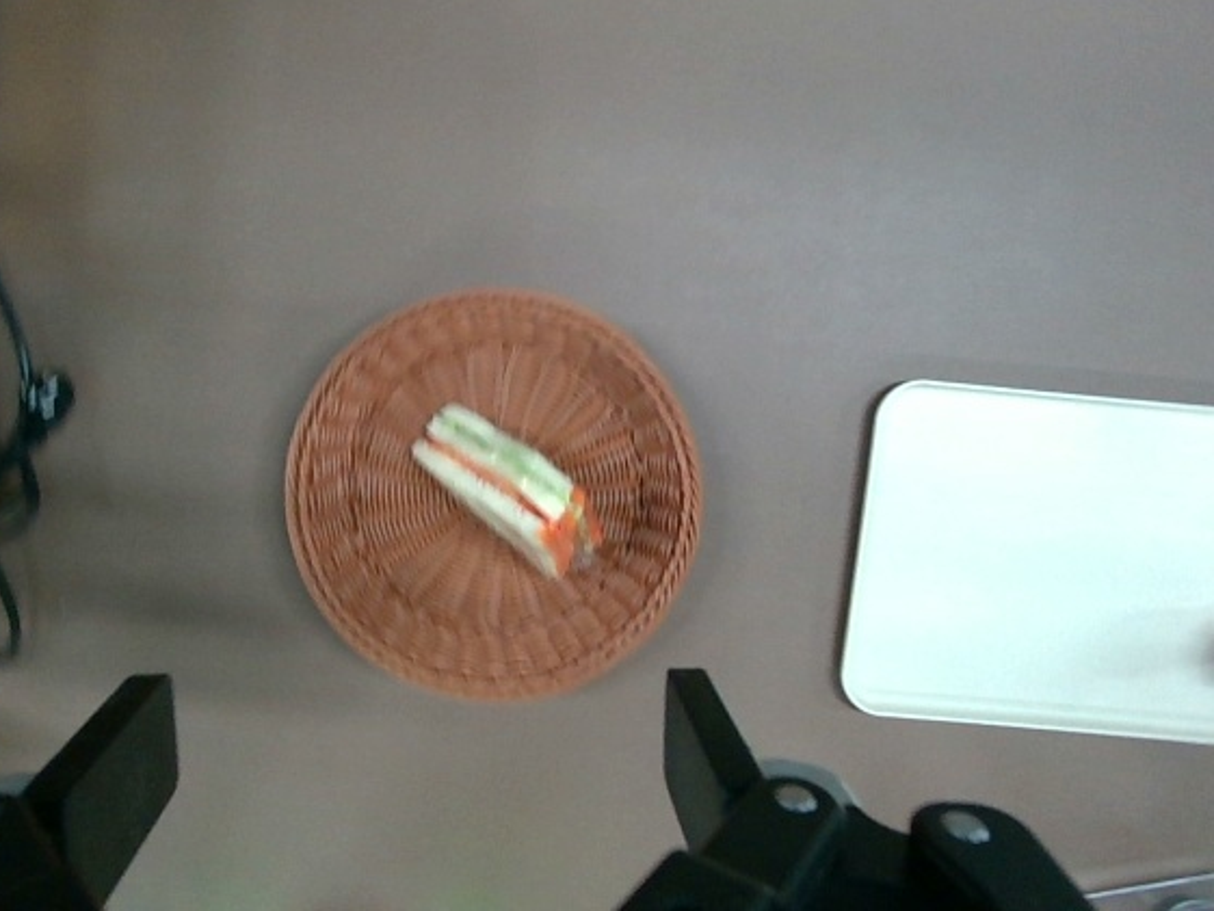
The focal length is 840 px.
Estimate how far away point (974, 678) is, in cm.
66.0
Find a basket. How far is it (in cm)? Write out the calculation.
Location: (438, 602)
Edges: (286, 495), (700, 495)
Span in pixels = 700 - 286 = 414 px
True span ≈ 29.2 cm
Distance from the camera = focal length × true span / span in pixels = 840 × 29.2 / 414 = 59.2 cm
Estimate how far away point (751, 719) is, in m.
0.664
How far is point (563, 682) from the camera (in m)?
0.606
